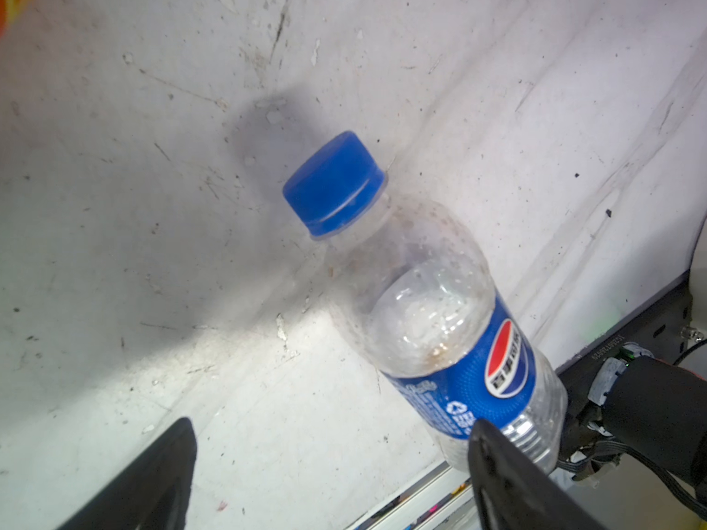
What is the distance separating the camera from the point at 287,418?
0.151 m

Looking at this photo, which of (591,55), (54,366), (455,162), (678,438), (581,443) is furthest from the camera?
(581,443)

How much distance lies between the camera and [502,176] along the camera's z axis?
170mm

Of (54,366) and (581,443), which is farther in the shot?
(581,443)

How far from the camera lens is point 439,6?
13.2cm

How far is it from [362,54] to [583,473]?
0.352 meters

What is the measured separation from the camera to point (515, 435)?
0.126 metres

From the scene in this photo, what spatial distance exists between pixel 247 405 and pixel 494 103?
0.582ft

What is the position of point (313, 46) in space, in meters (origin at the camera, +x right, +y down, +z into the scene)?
(-0.015, -0.076, 0.115)

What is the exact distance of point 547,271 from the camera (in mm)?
204

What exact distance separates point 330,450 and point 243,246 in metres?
0.112

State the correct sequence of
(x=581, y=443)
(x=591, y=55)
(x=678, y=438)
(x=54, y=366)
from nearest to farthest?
(x=54, y=366) < (x=591, y=55) < (x=678, y=438) < (x=581, y=443)

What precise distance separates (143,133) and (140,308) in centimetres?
5.8

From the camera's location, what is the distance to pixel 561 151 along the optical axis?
0.601ft

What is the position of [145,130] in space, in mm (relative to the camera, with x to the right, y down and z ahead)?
(-69, -42, 99)

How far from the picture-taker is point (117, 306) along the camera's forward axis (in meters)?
0.108

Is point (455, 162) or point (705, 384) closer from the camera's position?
point (455, 162)

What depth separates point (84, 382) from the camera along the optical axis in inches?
4.33

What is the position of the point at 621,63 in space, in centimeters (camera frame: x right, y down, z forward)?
(15.3, -10.8, 18.7)

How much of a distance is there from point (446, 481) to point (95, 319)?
22.4 centimetres

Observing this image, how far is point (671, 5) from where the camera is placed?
0.192m

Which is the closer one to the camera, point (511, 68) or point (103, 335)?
point (103, 335)

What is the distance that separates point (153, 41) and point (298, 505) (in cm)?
20.1
